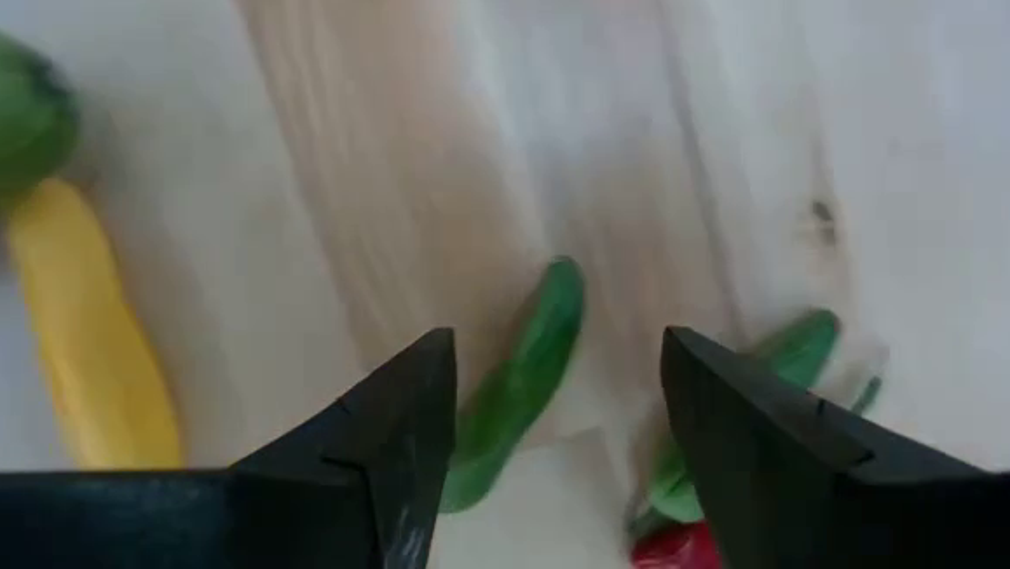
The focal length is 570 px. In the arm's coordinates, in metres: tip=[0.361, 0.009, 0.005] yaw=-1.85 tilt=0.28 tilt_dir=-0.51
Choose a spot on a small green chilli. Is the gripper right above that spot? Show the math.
Small green chilli: at (522, 377)
Where the gripper would land: (557, 347)
Gap right in the picture ≈ -0.007 m
Gap up in the picture ≈ -0.006 m
Picture right, in the arm's axes = (cos(yaw), sin(yaw)) = (cos(-1.85), sin(-1.85)) = (-0.276, -0.961)
Picture up, in the arm's axes = (-sin(yaw), cos(yaw)) = (0.961, -0.276)
Move = gap right * picture right + gap up * picture up = -0.007 * (-0.276, -0.961) + (-0.006) * (0.961, -0.276) = (-0.004, 0.008) m
New position = tip + move = (0.361, 0.009) + (-0.004, 0.008) = (0.357, 0.017) m
Distance to move = sqrt((-0.004)^2 + 0.008^2) = 0.009 m
Lined up (within 0.02 m)? 0.009 < 0.02, so yes
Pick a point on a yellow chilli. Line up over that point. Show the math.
Yellow chilli: at (88, 344)
Where the gripper would land: (557, 347)
Gap right in the picture ≈ -0.085 m
Gap up in the picture ≈ 0.004 m
Picture right, in the arm's axes = (cos(yaw), sin(yaw)) = (cos(-1.85), sin(-1.85)) = (-0.276, -0.961)
Picture up, in the arm's axes = (-sin(yaw), cos(yaw)) = (0.961, -0.276)
Move = gap right * picture right + gap up * picture up = -0.085 * (-0.276, -0.961) + 0.004 * (0.961, -0.276) = (0.027, 0.081) m
New position = tip + move = (0.361, 0.009) + (0.027, 0.081) = (0.388, 0.090) m
Distance to move = sqrt(0.027^2 + 0.081^2) = 0.085 m
Lined up before the move (within 0.02 m)? 0.085 >= 0.02, so no
